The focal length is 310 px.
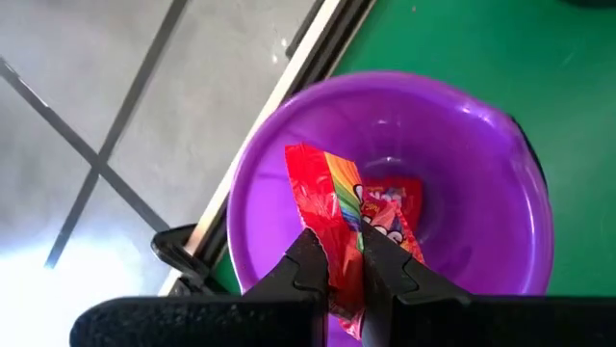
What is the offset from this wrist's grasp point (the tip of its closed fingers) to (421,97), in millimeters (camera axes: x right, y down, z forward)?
(45, -59, 46)

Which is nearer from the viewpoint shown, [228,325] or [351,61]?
[228,325]

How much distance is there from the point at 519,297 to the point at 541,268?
0.130 meters

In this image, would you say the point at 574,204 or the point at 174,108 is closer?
the point at 574,204

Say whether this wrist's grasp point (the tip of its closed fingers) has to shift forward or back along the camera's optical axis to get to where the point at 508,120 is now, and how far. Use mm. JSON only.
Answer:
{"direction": "forward", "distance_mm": 25}

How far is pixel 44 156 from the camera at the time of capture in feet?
5.520

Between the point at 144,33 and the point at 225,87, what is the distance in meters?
0.533

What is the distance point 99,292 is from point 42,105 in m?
1.054

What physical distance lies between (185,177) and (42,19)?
4.135 feet

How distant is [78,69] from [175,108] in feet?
2.202

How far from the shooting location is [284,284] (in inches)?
2.44

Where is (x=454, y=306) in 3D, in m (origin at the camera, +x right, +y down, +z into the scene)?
(0.018, 0.016, 0.038)

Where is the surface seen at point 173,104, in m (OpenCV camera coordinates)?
(-0.610, -0.321, 1.383)

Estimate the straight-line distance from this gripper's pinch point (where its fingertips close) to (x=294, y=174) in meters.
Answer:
0.027

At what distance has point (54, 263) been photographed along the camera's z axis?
1.684 m

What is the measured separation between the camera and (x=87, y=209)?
62.48 inches

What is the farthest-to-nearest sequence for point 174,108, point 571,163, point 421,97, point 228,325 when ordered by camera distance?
point 174,108
point 571,163
point 421,97
point 228,325

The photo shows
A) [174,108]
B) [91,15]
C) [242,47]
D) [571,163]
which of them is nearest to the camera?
[571,163]

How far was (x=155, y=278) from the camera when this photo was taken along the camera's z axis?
1.444 m

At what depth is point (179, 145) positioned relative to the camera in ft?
4.517

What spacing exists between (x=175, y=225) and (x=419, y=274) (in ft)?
4.864

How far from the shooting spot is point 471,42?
0.867 ft

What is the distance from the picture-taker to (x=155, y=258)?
1.440 meters

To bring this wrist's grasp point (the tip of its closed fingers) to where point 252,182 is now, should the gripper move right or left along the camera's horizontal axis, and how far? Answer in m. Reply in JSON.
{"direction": "left", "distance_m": 0.046}

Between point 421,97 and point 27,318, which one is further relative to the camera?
point 27,318

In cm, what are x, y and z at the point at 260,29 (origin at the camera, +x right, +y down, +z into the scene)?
(-20.0, -58.4, 123.2)

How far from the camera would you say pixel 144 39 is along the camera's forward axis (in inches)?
56.55
